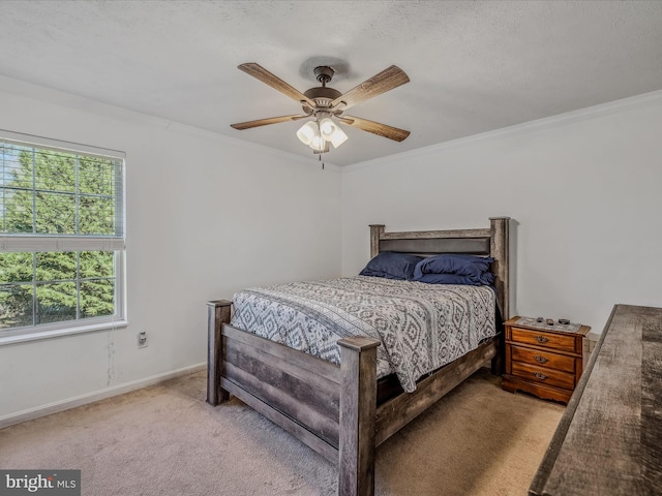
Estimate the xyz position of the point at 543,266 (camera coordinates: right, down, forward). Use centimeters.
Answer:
(202, 17, 312)

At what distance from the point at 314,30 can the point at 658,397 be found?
2.06 metres

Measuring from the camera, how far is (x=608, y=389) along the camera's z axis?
91 centimetres

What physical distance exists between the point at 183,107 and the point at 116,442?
2553 mm

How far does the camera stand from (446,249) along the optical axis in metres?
3.70

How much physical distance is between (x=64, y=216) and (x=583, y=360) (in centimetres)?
424

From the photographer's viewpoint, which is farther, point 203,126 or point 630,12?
point 203,126

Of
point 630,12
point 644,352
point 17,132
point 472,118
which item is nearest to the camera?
point 644,352

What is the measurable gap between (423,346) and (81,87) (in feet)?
10.0

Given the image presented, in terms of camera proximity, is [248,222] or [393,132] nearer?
[393,132]

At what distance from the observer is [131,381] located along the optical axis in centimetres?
286

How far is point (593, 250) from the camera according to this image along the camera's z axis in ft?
9.30

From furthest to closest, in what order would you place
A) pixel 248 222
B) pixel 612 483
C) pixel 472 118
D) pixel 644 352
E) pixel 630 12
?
pixel 248 222
pixel 472 118
pixel 630 12
pixel 644 352
pixel 612 483

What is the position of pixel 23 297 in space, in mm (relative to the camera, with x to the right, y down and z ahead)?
(-2292, 366, 2445)

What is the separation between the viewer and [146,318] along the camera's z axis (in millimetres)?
2971

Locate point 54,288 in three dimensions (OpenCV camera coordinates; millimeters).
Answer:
(-2168, 320, 2572)

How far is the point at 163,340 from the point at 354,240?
108 inches

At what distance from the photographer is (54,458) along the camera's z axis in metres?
1.95

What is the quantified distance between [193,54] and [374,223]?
119 inches

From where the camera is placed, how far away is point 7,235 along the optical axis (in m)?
2.35

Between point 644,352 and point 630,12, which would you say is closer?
point 644,352

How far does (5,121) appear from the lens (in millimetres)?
2324

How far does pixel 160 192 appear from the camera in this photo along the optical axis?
120 inches
